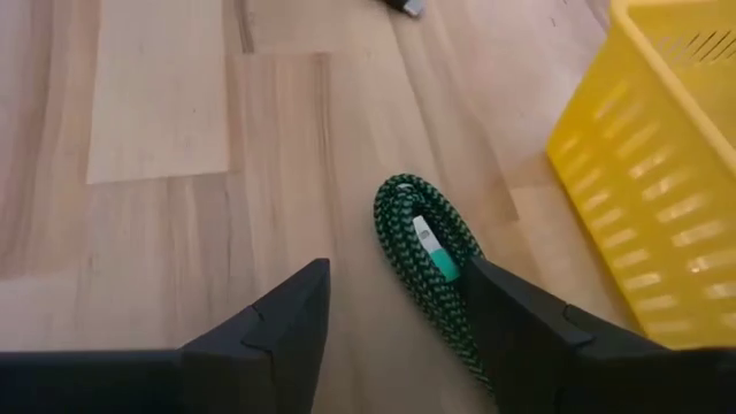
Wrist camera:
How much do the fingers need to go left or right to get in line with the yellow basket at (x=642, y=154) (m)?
right 0.064
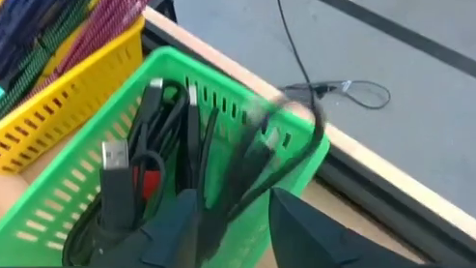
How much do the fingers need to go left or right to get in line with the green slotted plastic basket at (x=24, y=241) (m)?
left 0.107
